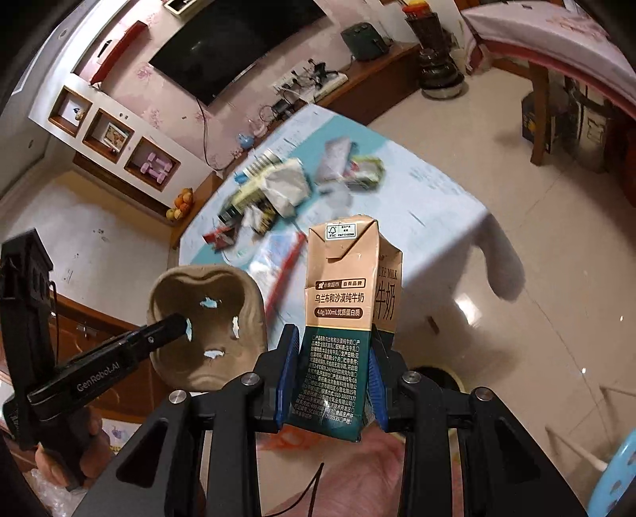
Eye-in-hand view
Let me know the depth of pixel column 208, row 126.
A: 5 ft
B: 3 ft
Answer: A: 5 ft
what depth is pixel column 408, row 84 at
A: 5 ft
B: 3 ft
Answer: A: 5 ft
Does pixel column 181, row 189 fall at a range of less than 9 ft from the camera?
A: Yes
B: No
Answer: A: Yes
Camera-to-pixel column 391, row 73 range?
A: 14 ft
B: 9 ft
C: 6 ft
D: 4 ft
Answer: D: 4 ft
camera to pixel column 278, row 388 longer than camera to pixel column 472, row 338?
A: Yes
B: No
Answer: B: No
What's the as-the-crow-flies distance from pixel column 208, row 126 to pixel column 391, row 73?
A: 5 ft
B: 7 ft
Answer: A: 5 ft
